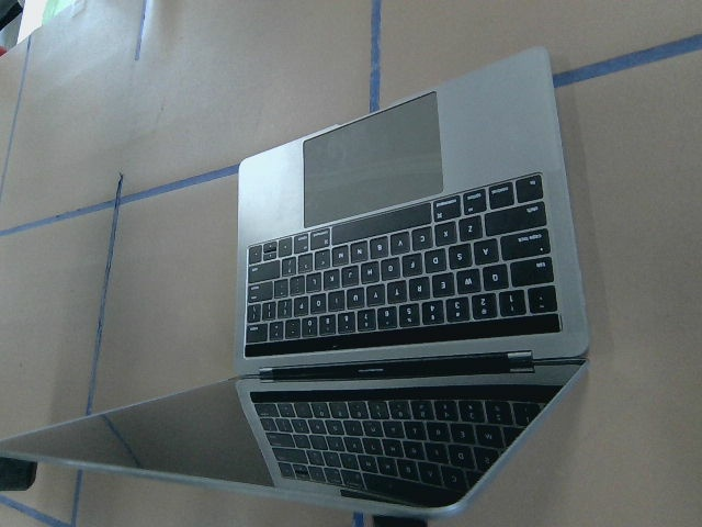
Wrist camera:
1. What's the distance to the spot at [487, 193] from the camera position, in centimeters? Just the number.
35
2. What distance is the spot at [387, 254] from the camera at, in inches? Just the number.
15
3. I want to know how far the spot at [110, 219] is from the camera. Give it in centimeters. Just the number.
66
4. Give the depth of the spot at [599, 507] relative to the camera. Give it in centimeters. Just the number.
29
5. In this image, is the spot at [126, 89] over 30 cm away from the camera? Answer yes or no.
yes
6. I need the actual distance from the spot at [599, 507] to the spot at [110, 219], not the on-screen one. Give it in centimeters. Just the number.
62
